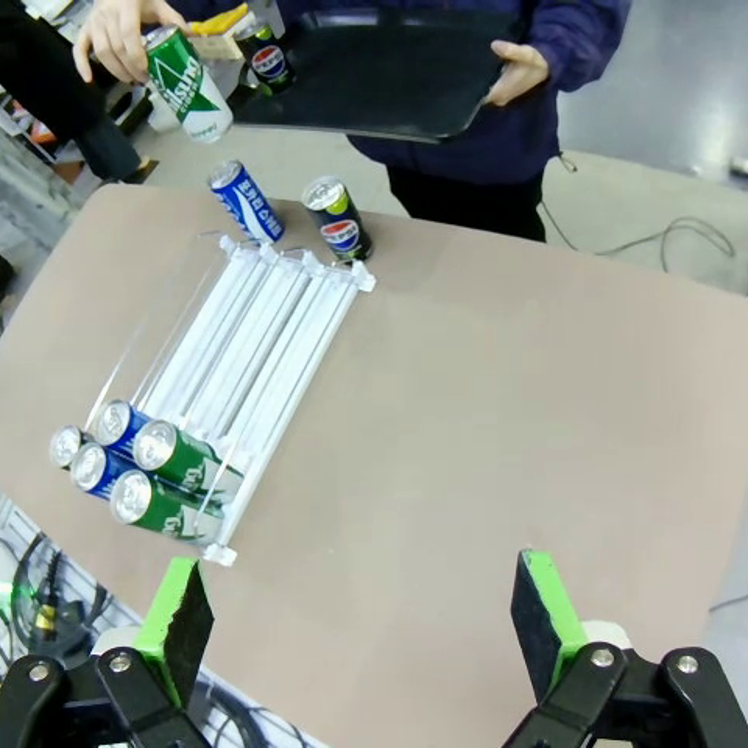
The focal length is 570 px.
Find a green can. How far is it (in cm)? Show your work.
Location: (183, 460)
Edge pixels: (176, 485), (199, 439)
Size in pixels = sqrt((199 - 176)^2 + (485 - 439)^2) = 51 px
Real size: about 5.1 cm
Distance = focal length * real size / size in pixels = 570 * 5.1 / 51 = 57.0 cm
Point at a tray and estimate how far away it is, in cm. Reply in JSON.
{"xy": [366, 81], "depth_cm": 65.2}
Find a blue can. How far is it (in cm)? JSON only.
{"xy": [232, 183], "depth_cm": 66.3}
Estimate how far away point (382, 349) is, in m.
0.642
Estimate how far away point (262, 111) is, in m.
0.713
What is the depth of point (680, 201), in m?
1.575
